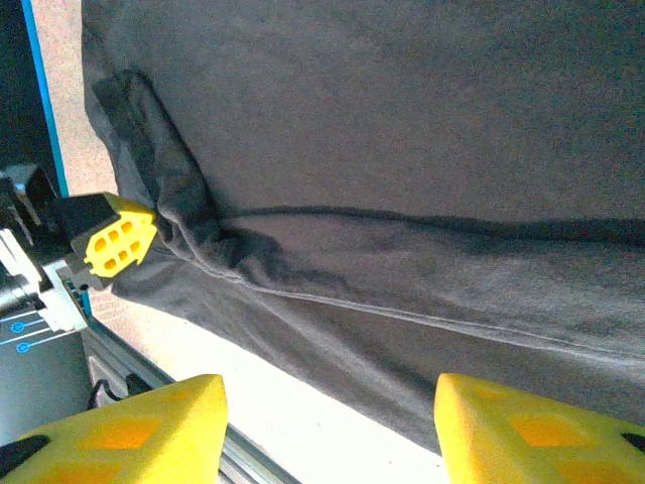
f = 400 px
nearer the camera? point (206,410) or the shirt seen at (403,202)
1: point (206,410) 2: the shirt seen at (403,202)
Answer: 1
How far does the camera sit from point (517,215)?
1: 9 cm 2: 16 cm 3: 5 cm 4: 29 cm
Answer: 2
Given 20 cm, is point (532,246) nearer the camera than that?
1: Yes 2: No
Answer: 1
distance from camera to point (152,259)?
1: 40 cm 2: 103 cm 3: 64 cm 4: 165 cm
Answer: 1
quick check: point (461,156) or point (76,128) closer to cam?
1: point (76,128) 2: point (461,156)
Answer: 2
